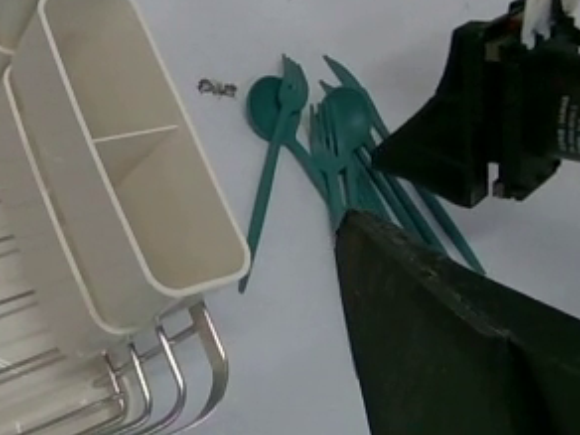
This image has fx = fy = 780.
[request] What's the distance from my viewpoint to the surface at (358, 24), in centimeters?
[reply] Around 60.9 centimeters.
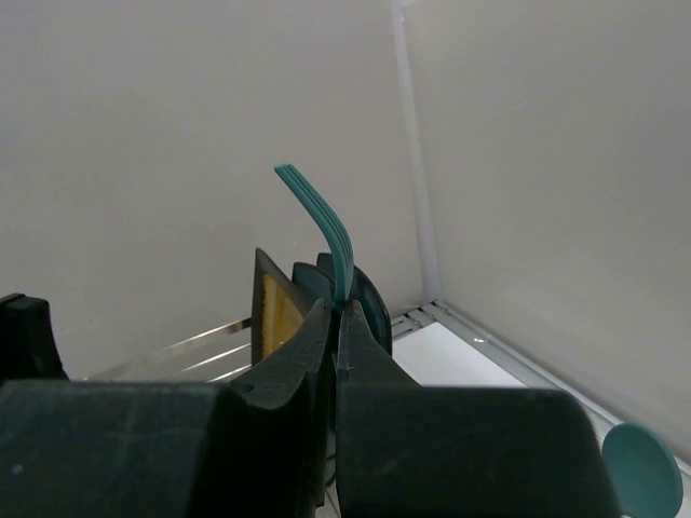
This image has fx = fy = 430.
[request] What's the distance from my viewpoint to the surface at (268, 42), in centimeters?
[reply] Around 53.5 centimeters.
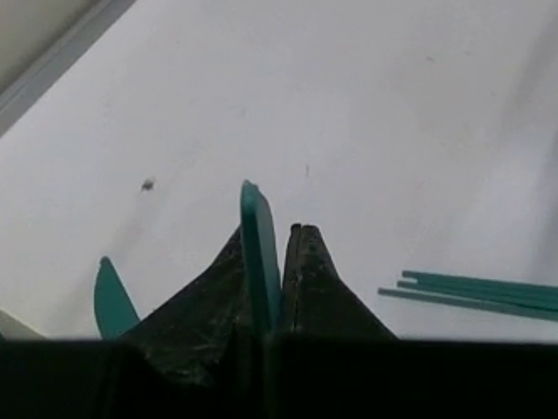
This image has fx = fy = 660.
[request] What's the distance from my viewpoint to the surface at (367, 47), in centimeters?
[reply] Around 60.8 centimeters.
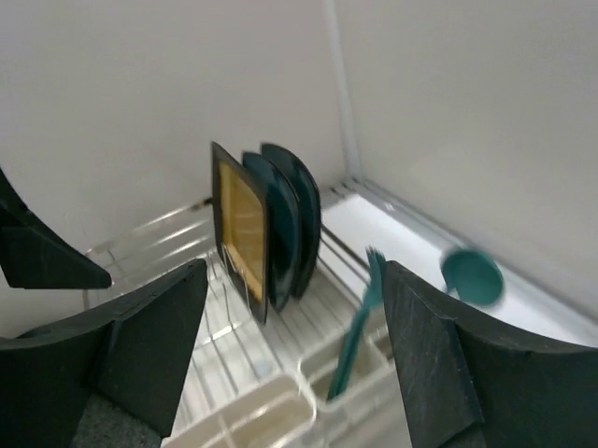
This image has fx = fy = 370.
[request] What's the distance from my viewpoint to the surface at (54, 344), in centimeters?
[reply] Around 6.4 centimeters.
